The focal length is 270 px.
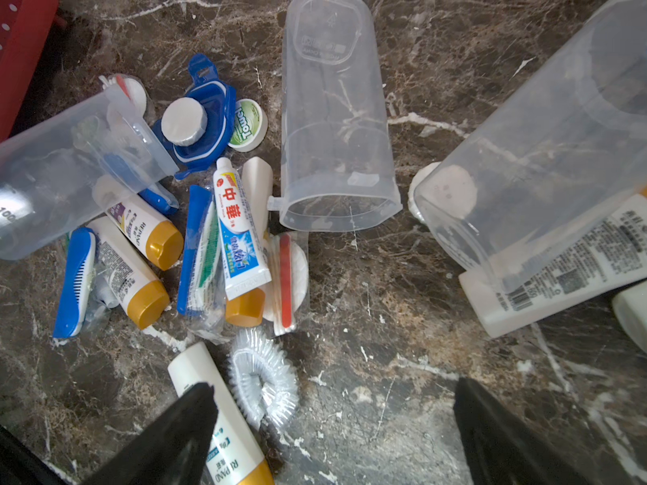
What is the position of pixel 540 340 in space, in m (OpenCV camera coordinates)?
(0.139, 0.059, 0.167)

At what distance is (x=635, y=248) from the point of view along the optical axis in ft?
0.435

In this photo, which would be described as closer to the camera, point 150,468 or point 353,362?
point 150,468

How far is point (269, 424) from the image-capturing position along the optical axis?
0.222m

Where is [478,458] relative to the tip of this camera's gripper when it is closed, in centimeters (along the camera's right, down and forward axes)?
(4.2, 1.0, -1.6)

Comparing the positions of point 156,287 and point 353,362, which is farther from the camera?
point 156,287

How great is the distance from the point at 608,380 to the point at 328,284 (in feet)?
0.601

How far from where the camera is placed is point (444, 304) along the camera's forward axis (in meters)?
0.189

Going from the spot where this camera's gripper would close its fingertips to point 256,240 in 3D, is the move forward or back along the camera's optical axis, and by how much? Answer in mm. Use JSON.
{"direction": "forward", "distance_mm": 84}

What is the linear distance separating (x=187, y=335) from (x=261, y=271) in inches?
5.75

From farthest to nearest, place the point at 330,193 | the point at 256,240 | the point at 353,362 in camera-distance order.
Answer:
the point at 353,362 > the point at 256,240 > the point at 330,193

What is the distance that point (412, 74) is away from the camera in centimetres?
22.1

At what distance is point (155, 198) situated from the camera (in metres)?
0.274

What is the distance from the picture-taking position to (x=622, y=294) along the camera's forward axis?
0.457 ft

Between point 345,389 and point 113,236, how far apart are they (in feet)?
0.878

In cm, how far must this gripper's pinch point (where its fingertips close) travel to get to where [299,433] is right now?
14.8

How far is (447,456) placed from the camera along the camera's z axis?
0.579 feet

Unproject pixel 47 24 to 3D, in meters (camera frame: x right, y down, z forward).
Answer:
(-0.359, -0.265, 0.367)

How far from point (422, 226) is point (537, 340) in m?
0.100

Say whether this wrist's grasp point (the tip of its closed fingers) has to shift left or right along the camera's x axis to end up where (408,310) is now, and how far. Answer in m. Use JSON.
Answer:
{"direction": "right", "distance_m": 0.058}

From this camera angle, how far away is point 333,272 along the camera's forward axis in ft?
0.725

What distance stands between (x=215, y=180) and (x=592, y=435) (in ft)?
0.932

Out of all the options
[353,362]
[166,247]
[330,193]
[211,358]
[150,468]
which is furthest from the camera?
[166,247]

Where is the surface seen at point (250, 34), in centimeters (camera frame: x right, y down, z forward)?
(-7.5, -20.3, 28.7)

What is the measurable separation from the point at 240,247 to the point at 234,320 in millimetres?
45

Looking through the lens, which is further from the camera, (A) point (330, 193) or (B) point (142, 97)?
(B) point (142, 97)

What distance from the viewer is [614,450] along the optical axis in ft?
0.488
